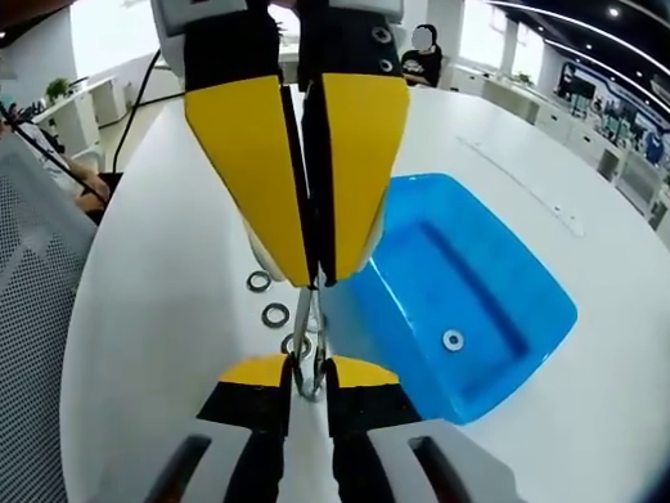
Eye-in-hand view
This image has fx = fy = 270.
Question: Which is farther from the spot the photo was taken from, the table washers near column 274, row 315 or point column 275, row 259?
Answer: table washers near column 274, row 315

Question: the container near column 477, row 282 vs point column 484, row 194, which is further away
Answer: point column 484, row 194

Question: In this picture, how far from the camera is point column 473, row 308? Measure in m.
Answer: 0.185

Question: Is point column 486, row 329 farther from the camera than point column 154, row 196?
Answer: No

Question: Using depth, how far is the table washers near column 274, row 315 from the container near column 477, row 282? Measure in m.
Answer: 0.159

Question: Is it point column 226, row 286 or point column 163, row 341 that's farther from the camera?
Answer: point column 226, row 286

